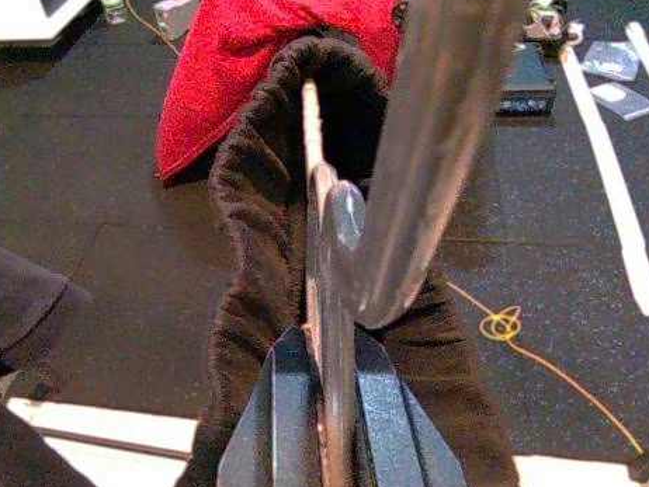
[request] How far does point 332,55 lie from the point of view of this shot?
[reply] About 14cm.
[request] How far does point 443,361 lie from the point of view of this shot?
[reply] About 13cm.
[request] How far does point 253,195 lie from the point of view of this shot?
[reply] About 13cm.
[request] How far does point 593,119 lie from the point of view of this shot?
[reply] About 146cm.
[request] How far does point 559,414 lie from the point of view of this shot?
[reply] About 93cm.
